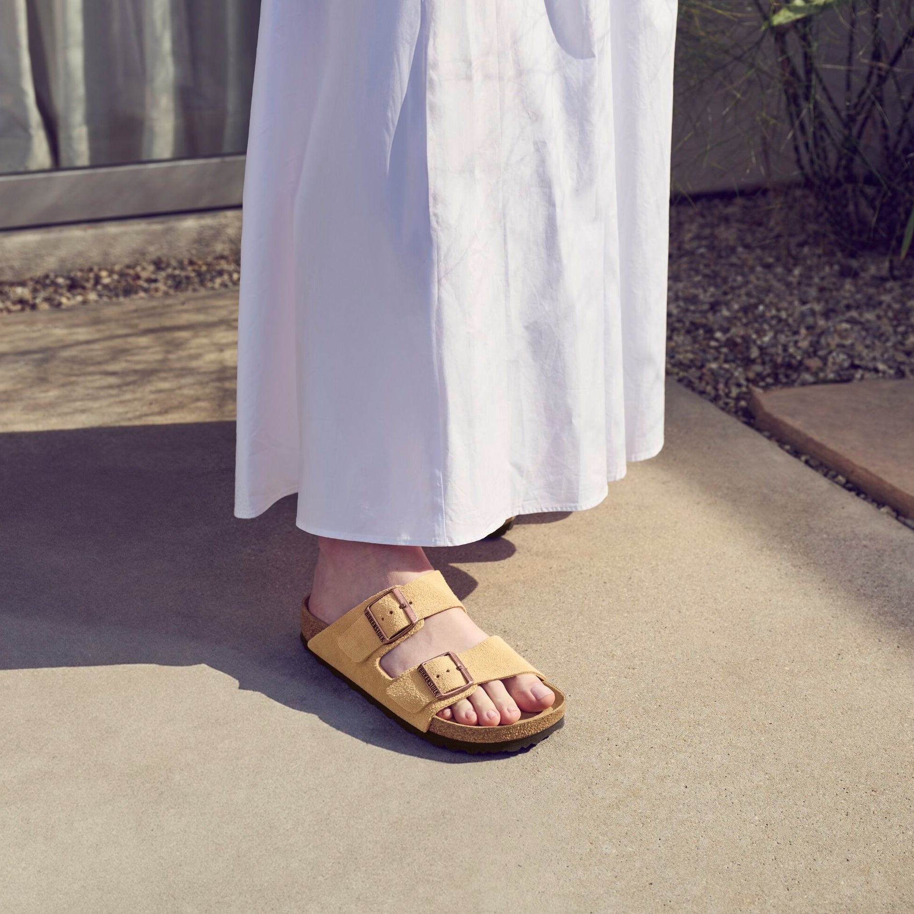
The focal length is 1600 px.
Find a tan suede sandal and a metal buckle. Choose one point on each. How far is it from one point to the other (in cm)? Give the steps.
Tan suede sandal: pixel (428, 677), depth ≈ 125.5 cm
Metal buckle: pixel (402, 606), depth ≈ 128.8 cm
Offset across the image ≈ 5.7 cm
Depth offset = 128.8 - 125.5 = 3.3 cm
Total distance = √(offset across the image² + depth offset²) = √(5.7² + 3.3²) = 6.6 cm
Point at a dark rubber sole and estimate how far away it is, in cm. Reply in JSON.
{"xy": [438, 737], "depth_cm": 124.1}
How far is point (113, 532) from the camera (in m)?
1.561
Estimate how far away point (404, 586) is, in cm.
130.4
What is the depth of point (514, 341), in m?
1.288
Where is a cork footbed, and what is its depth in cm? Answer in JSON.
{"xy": [453, 730], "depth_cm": 123.6}
